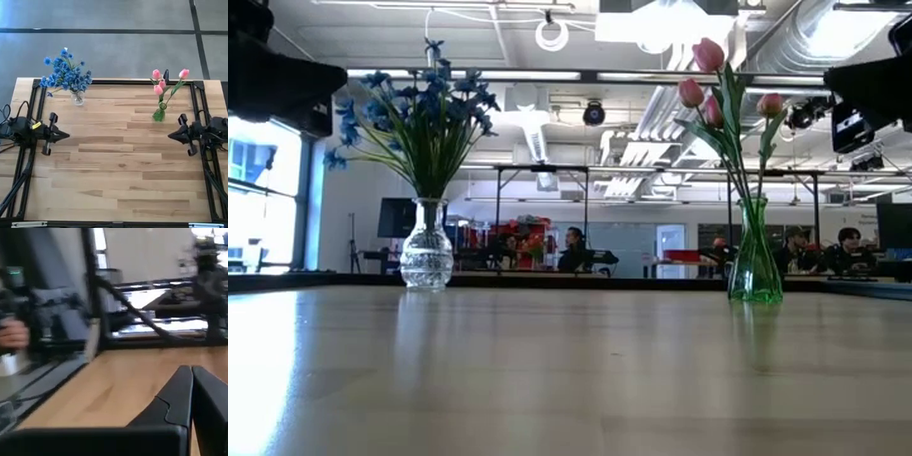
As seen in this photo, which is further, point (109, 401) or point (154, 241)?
point (154, 241)

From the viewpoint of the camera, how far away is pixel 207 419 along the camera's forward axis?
0.237ft

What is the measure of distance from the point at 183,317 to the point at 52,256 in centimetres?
245.1

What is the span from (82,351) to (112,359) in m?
0.147

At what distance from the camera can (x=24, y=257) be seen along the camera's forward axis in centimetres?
291.9

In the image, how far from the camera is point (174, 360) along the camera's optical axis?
0.665 meters

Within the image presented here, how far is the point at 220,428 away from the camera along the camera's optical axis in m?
0.060

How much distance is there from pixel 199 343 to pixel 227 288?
0.223 m

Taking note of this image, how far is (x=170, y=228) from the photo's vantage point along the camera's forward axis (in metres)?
2.675

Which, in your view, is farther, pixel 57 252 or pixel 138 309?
pixel 57 252

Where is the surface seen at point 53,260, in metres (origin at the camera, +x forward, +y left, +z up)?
(3.173, 0.698, 0.981)

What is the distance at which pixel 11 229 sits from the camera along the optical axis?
282.0cm

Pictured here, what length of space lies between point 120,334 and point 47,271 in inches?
98.30

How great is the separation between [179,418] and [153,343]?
2.400 feet

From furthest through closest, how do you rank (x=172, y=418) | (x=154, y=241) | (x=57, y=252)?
(x=57, y=252)
(x=154, y=241)
(x=172, y=418)

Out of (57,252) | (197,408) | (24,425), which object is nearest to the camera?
(197,408)

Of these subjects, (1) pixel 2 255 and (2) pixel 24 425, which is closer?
(2) pixel 24 425

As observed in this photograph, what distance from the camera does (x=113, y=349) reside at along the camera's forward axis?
0.836 m

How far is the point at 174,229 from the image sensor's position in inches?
105.00

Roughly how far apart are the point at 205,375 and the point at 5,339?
64.0cm

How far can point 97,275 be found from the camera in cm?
77.0

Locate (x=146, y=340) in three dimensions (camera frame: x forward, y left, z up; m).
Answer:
(0.817, -0.109, 0.004)

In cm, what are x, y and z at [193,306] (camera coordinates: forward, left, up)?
(109.4, -36.6, 16.3)
